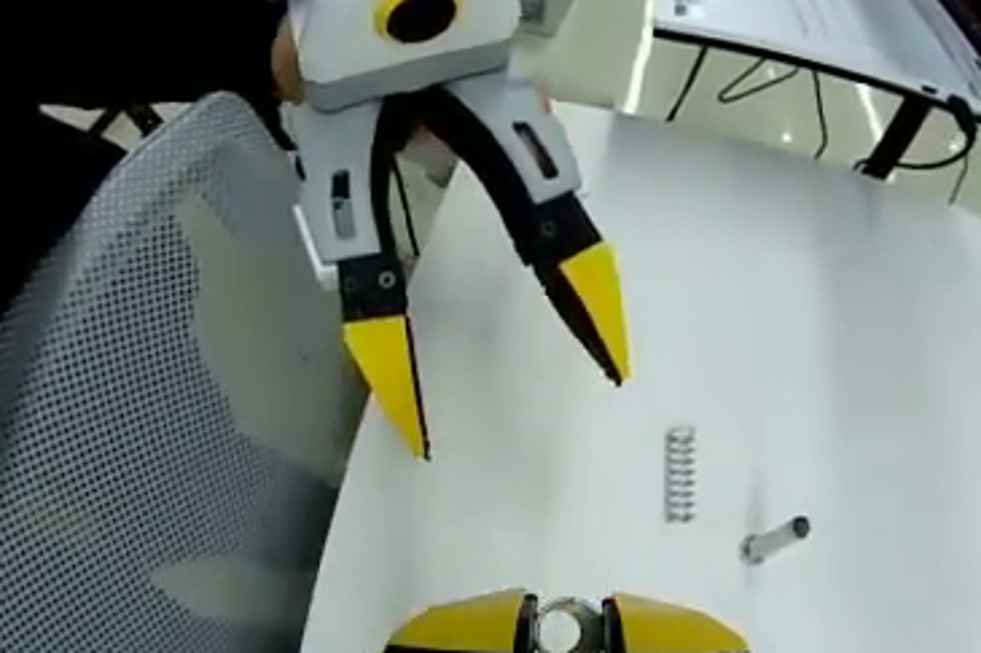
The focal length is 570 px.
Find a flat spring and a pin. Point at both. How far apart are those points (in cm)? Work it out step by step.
Flat spring: pixel (684, 474), depth: about 30.4 cm
Pin: pixel (775, 541), depth: about 24.9 cm
Gap in the image plane: about 4.2 cm
Depth gap = 30.4 - 24.9 = 5.5 cm
Total distance = sqrt(gap in the image plane^2 + depth gap^2) = sqrt(4.2^2 + 5.5^2) = 6.9 cm
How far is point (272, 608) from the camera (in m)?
0.271
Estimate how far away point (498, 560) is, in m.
0.273
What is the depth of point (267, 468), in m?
0.268
